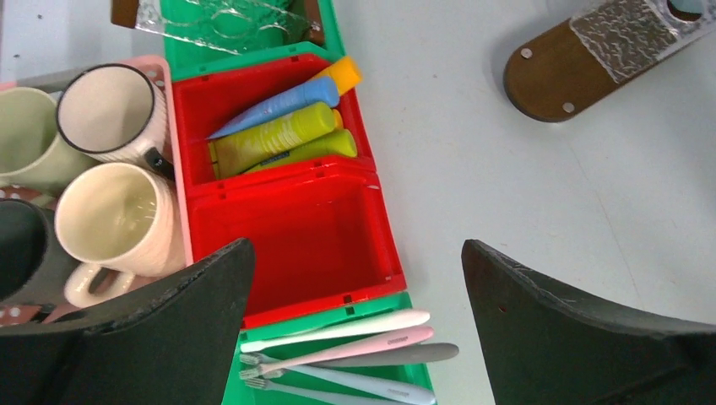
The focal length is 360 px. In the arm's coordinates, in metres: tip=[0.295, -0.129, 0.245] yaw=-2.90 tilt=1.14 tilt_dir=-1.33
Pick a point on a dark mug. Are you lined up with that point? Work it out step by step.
Dark mug: pixel (35, 283)
Where the gripper would land, going straight down: (362, 280)
Error right in the image ≈ -0.267 m
Error up in the image ≈ -0.004 m
Image right, in the arm's axes = (cos(yaw), sin(yaw)) = (cos(-2.90), sin(-2.90)) = (-0.971, -0.239)
Image up, in the arm's axes = (-sin(yaw), cos(yaw)) = (0.239, -0.971)
Move = error right · image right + error up · image up = -0.267 · (-0.971, -0.239) + (-0.004) · (0.239, -0.971) = (0.258, 0.068) m
New position = tip + move = (0.295, -0.129) + (0.258, 0.068) = (0.553, -0.061) m
Length of the move = √(0.258² + 0.068²) = 0.267 m
Lined up (within 0.02 m)? 0.267 ≥ 0.02, so no
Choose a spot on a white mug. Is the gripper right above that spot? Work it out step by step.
White mug: pixel (112, 103)
Where the gripper would land, going straight down: (362, 280)
Error right in the image ≈ -0.238 m
Error up in the image ≈ 0.165 m
Image right, in the arm's axes = (cos(yaw), sin(yaw)) = (cos(-2.90), sin(-2.90)) = (-0.971, -0.239)
Image up, in the arm's axes = (-sin(yaw), cos(yaw)) = (0.239, -0.971)
Move = error right · image right + error up · image up = -0.238 · (-0.971, -0.239) + 0.165 · (0.239, -0.971) = (0.271, -0.103) m
New position = tip + move = (0.295, -0.129) + (0.271, -0.103) = (0.566, -0.232) m
Length of the move = √(0.271² + (-0.103)²) = 0.290 m
Lined up (within 0.02 m)? 0.290 ≥ 0.02, so no
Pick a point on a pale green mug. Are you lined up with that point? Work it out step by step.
Pale green mug: pixel (40, 162)
Where the gripper would land, going straight down: (362, 280)
Error right in the image ≈ -0.281 m
Error up in the image ≈ 0.099 m
Image right, in the arm's axes = (cos(yaw), sin(yaw)) = (cos(-2.90), sin(-2.90)) = (-0.971, -0.239)
Image up, in the arm's axes = (-sin(yaw), cos(yaw)) = (0.239, -0.971)
Move = error right · image right + error up · image up = -0.281 · (-0.971, -0.239) + 0.099 · (0.239, -0.971) = (0.297, -0.029) m
New position = tip + move = (0.295, -0.129) + (0.297, -0.029) = (0.592, -0.158) m
Length of the move = √(0.297² + (-0.029)²) = 0.298 m
Lined up (within 0.02 m)? 0.298 ≥ 0.02, so no
